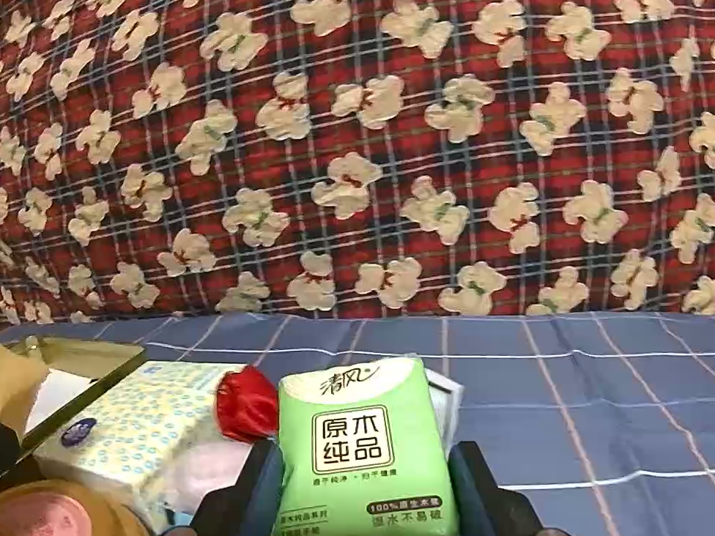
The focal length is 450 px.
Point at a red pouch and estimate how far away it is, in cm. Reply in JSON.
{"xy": [245, 403], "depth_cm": 18.8}
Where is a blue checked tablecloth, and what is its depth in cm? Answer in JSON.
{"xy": [688, 455], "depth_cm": 23.8}
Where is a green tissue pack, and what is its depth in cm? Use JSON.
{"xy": [369, 455], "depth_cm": 11.7}
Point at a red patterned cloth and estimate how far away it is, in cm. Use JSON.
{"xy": [358, 125], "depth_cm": 43.6}
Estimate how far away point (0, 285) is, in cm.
60.2
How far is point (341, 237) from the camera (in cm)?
49.2
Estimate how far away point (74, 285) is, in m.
0.555
